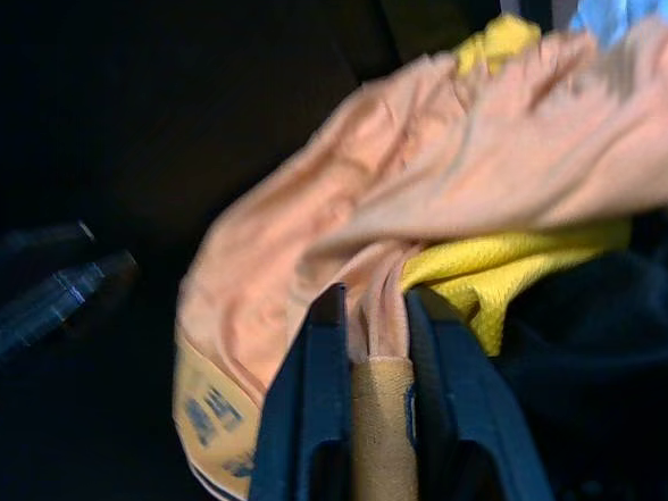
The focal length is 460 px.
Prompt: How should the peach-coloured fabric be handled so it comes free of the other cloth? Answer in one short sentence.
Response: Keep a firm grip on the bunched part and lift slowly so the yellow fabric can slip away.

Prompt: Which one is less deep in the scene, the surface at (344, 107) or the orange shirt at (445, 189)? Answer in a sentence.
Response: The orange shirt at (445, 189) is closer.

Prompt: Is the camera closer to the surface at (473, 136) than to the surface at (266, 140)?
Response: yep

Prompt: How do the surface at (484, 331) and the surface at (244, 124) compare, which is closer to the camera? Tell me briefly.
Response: Looks like the surface at (484, 331).

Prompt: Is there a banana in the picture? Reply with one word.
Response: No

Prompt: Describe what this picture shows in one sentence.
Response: A gripper's dark jaws are closed around a bunched peach-coloured fabric item with a tan band, with yellow and dark fabric beside it and a dark background.

